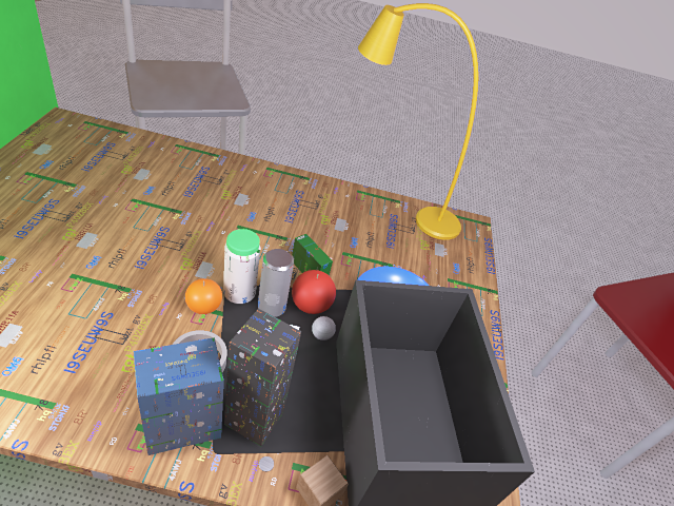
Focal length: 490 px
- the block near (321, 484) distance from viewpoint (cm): 67
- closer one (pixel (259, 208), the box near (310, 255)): box near (310, 255)
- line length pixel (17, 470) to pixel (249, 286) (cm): 93
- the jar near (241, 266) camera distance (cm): 85
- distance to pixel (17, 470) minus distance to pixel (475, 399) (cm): 53
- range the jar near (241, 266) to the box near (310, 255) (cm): 16
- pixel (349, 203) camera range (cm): 121
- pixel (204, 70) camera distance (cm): 208
